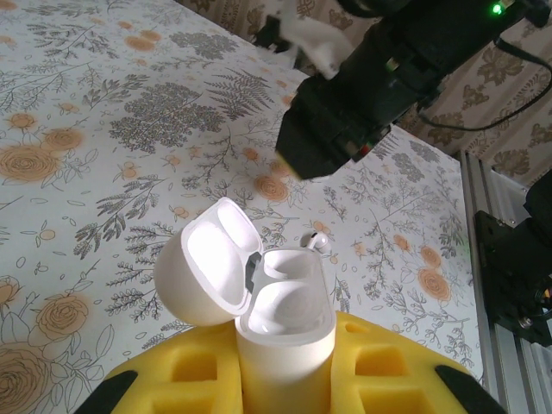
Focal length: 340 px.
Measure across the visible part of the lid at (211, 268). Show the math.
Actual span ≈ 2.1 cm
Edge pixels: (181, 230), (245, 311)
Apparent span = sqrt((245 - 181)^2 + (311 - 230)^2) = 103 px
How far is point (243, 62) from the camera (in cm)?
56.3
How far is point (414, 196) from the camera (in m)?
0.471
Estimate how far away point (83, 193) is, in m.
0.273
